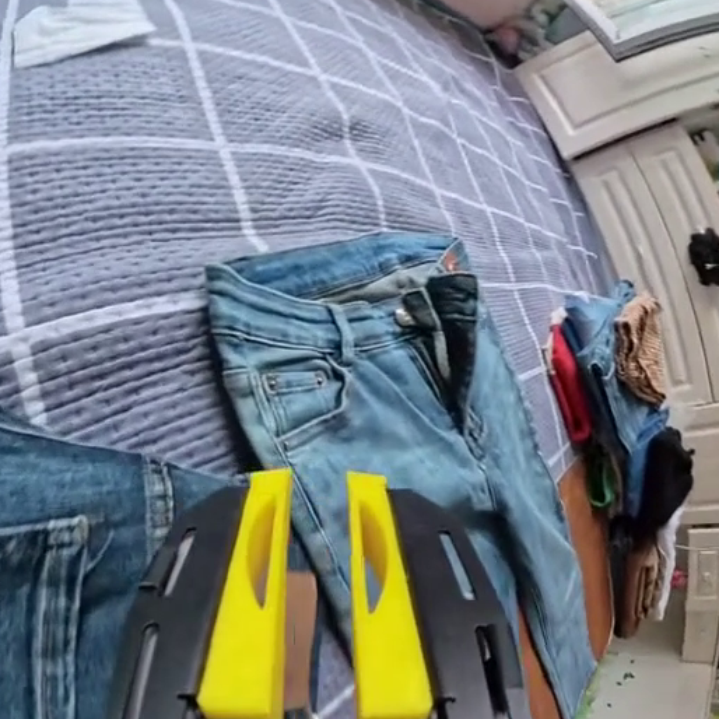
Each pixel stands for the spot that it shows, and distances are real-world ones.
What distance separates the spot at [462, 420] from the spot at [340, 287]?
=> 10.3 inches.
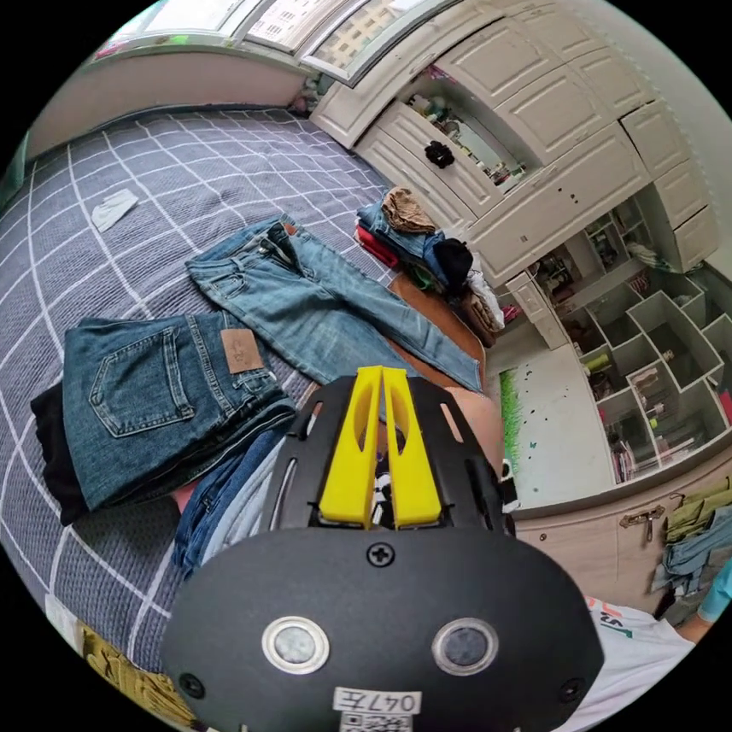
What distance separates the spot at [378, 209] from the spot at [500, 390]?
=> 103.8 inches.
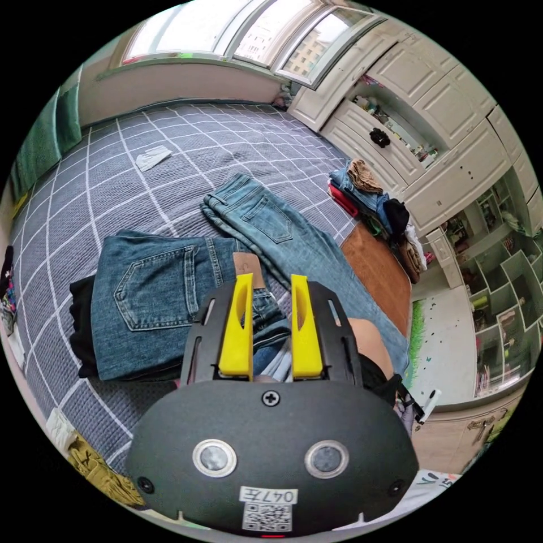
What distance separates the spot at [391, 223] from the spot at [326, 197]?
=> 24.0 inches.
